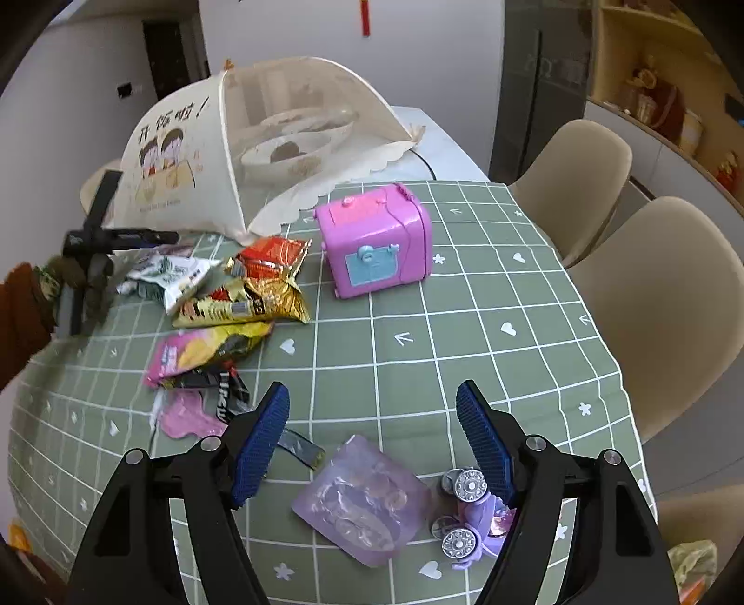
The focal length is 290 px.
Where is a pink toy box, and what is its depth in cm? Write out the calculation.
Location: (376, 242)
Opposite edges: (324, 252), (430, 226)
Apparent span = √((430 − 324)² + (252 − 226)²) = 109 px
Real span ≈ 8.9 cm
Distance = focal length × real span ÷ apparent span = 290 × 8.9 ÷ 109 = 23.7 cm
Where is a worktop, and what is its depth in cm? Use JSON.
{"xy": [464, 334], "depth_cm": 24.4}
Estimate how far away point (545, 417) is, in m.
0.190
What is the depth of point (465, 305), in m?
0.265
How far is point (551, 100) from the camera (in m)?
0.869
